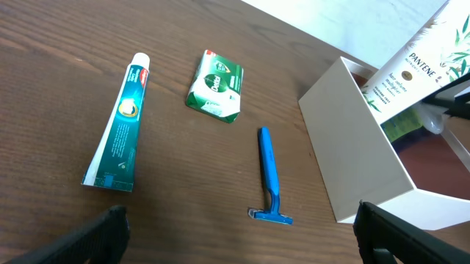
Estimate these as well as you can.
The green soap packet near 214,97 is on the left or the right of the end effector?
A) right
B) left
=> B
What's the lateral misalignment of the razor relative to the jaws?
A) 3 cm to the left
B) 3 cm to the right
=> B
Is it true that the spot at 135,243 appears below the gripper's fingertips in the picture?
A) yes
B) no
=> A
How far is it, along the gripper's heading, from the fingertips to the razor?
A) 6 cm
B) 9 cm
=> B
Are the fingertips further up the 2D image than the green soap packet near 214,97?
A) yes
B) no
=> B
